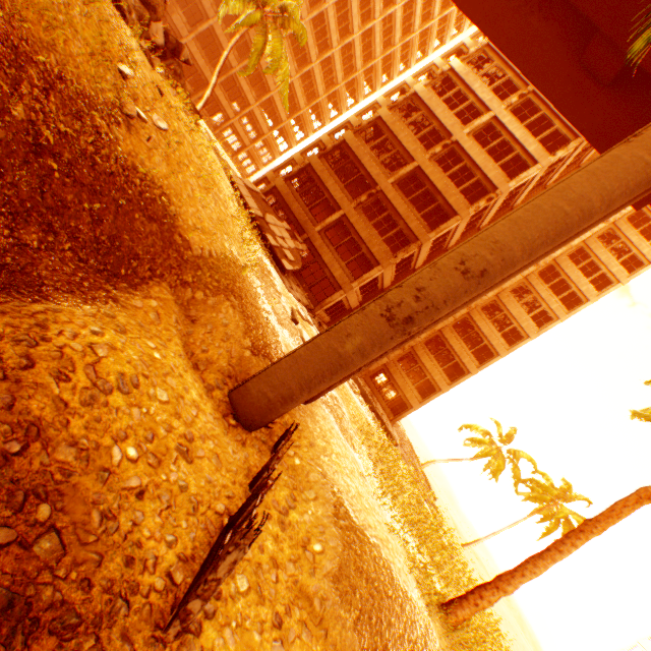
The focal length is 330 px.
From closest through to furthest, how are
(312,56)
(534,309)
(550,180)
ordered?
(550,180)
(534,309)
(312,56)

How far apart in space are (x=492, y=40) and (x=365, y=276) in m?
13.8

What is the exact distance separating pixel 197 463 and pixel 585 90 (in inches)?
804

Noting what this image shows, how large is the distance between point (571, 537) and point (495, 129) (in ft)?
77.6

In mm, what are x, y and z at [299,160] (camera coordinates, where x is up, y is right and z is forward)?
(15107, -2371, 29750)

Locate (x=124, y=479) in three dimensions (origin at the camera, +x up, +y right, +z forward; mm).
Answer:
(-2077, -2707, 4387)

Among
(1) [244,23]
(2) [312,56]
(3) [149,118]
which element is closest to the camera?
(3) [149,118]

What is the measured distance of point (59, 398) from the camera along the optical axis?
408 centimetres

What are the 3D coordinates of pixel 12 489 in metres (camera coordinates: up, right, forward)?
(-1.58, -3.00, 3.12)

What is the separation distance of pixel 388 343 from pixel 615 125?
1539 centimetres

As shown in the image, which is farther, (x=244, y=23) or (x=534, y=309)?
(x=534, y=309)

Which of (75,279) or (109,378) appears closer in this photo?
(109,378)

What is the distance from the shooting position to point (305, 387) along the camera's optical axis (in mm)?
7762

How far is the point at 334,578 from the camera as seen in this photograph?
686 centimetres

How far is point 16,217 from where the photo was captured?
500 centimetres

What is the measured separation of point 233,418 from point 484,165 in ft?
74.5

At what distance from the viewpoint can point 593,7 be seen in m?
12.2

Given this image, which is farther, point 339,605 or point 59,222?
point 339,605

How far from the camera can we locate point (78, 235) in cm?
596

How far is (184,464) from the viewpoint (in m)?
5.57

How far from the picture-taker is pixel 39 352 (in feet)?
13.8

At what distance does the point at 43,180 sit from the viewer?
5344mm

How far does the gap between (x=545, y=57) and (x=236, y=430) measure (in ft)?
67.1
